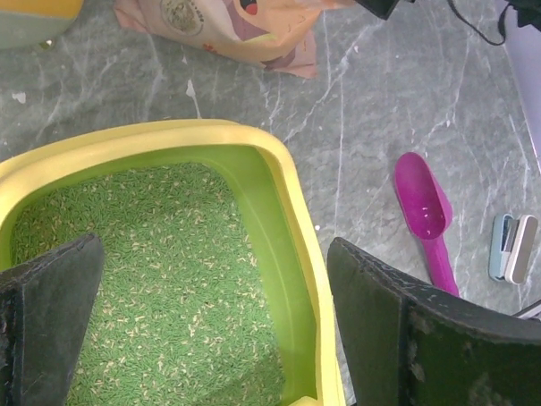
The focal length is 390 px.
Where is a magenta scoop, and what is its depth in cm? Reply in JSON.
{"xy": [424, 202], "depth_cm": 51.7}
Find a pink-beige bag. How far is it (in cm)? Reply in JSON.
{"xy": [245, 17], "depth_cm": 39.3}
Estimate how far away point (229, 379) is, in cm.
40.7
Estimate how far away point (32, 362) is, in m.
0.10
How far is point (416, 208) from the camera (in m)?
0.53
